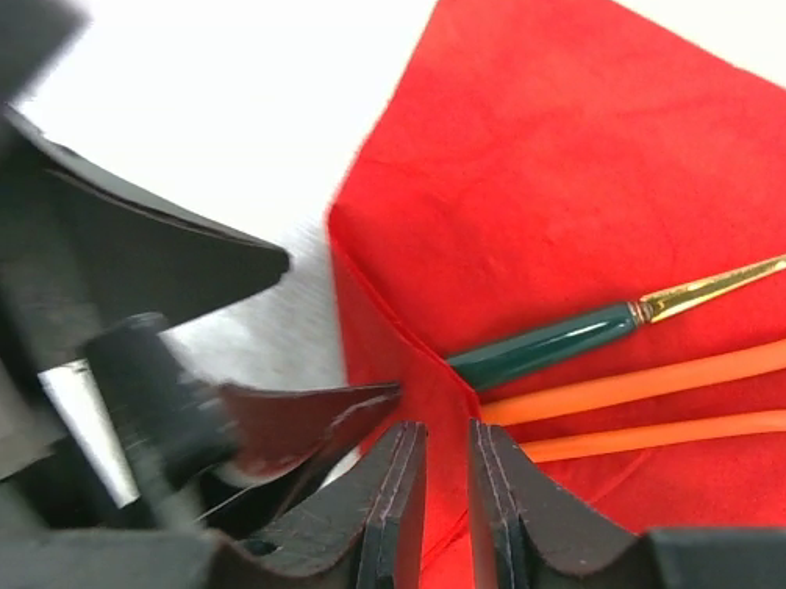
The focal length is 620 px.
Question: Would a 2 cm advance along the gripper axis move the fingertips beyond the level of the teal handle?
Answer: No

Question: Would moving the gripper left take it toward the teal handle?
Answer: No

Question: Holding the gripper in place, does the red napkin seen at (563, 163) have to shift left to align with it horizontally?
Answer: Yes

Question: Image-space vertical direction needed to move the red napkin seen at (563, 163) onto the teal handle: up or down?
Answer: down

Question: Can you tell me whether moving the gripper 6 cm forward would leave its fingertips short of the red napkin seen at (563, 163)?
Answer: Yes

